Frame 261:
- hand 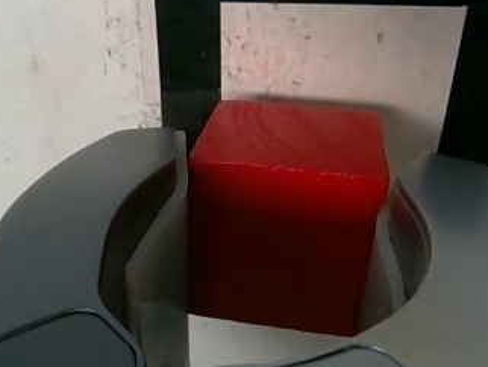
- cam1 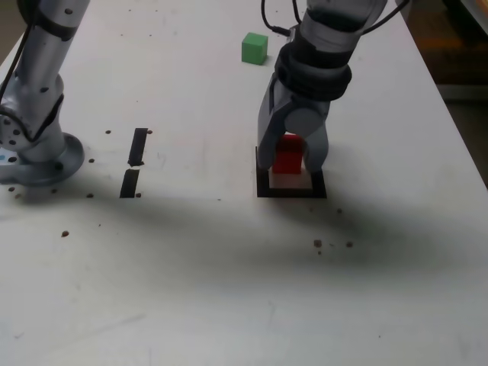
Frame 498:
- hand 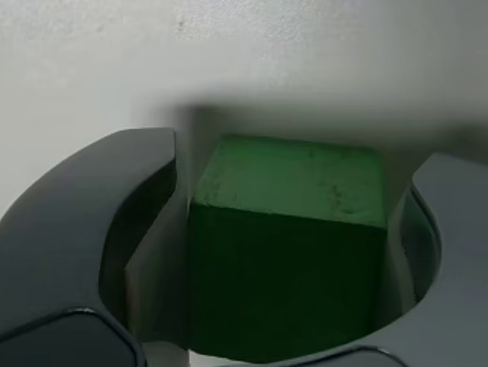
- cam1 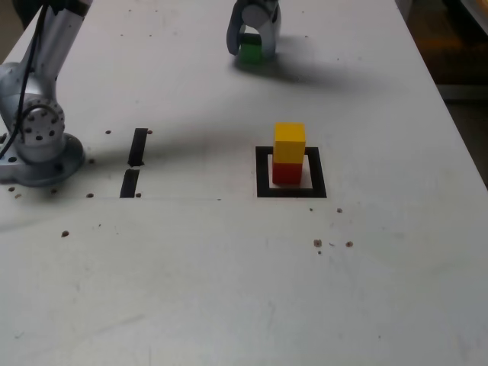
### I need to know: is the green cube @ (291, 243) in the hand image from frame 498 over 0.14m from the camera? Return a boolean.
False

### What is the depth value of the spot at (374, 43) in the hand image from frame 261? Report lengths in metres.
0.161

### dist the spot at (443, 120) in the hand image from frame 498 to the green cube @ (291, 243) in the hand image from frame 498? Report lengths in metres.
0.052

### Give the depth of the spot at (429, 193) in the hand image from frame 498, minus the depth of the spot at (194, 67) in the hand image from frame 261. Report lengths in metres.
-0.075

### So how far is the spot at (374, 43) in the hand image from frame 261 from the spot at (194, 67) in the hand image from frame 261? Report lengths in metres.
0.049

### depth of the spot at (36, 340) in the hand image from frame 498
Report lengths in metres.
0.070

